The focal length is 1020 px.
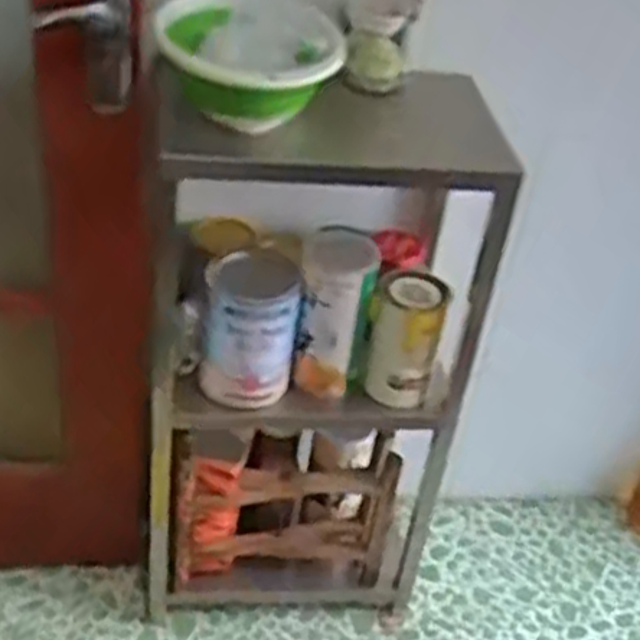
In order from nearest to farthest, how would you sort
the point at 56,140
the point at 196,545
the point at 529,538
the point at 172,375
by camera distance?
the point at 56,140 → the point at 172,375 → the point at 196,545 → the point at 529,538

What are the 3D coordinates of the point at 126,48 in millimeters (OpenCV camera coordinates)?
(-203, -284, 1078)

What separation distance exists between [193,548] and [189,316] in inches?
15.36

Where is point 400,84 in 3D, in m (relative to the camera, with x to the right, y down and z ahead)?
(0.094, -0.276, 1.210)

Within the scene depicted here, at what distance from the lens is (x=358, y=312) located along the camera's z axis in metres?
1.270

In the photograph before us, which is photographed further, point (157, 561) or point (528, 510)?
point (528, 510)

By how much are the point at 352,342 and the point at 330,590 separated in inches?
19.97

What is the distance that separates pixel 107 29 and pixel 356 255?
43.2 cm

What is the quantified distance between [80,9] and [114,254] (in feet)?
0.926

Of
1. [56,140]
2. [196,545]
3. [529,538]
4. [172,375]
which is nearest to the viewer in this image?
[56,140]

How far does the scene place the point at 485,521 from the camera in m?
1.807

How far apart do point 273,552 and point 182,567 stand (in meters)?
0.139

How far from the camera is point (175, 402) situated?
1.326 meters

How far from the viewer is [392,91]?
1239mm

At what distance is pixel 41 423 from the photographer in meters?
1.426

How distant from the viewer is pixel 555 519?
1.799 meters

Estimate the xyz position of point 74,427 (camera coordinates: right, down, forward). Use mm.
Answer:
(-348, 152, 1428)

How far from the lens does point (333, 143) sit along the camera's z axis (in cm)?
137.8

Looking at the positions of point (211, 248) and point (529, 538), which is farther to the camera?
point (529, 538)

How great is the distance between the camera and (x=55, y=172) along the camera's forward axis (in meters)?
1.158

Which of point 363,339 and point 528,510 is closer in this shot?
point 363,339

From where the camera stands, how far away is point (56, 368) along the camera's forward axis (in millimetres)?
1354

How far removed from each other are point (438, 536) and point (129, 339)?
77.0 centimetres
